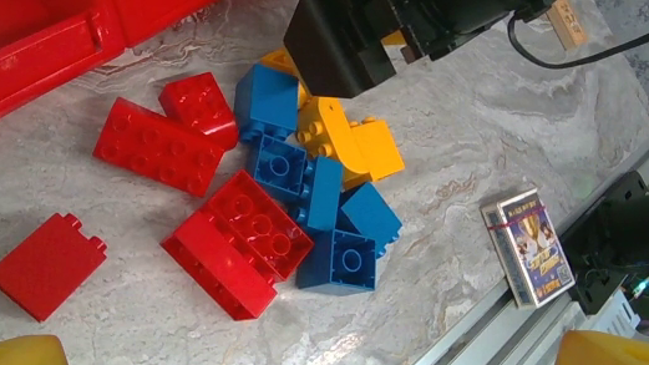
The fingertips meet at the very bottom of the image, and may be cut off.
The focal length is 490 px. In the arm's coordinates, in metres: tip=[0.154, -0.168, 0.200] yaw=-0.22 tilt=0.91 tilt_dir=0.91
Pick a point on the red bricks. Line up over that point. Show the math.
Red bricks: pixel (214, 214)
Going straight down, the gripper lands at: (132, 357)
Offset right in the picture: about 0.032 m
Offset up in the picture: about 0.075 m
Picture right, in the arm's axes = (cos(yaw), sin(yaw)) = (cos(-0.22), sin(-0.22)) = (0.976, -0.218)
Picture up, in the arm's axes = (-sin(yaw), cos(yaw)) = (0.218, 0.976)
Move = offset right * picture right + offset up * picture up = 0.032 * (0.976, -0.218) + 0.075 * (0.218, 0.976) = (0.048, 0.066) m
Target = tip + move = (0.154, -0.168) + (0.048, 0.066) = (0.202, -0.102) m
Distance to move = sqrt(0.048^2 + 0.066^2) = 0.082 m
Already lined up (within 0.02 m)? 0.082 >= 0.02, so no
